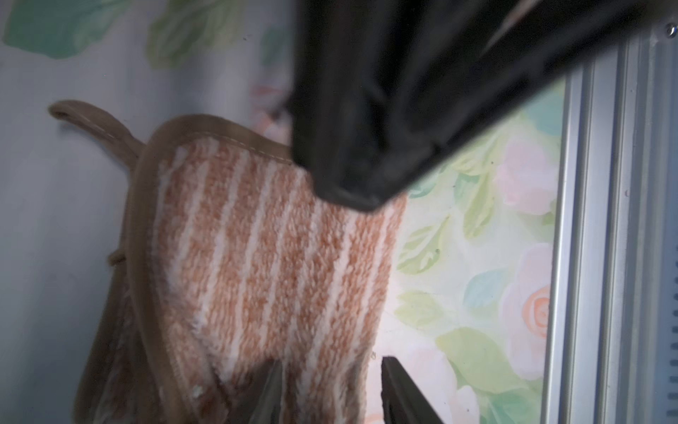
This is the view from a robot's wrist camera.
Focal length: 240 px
What left/right and up/down correction puts the brown striped cloth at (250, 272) dead ahead of the jaws, in millimeters? Roughly is fine.
30 left, 33 up

Tell me the distance from the viewpoint to the brown striped cloth. Give it in millimeters. Roughly is fine.
87

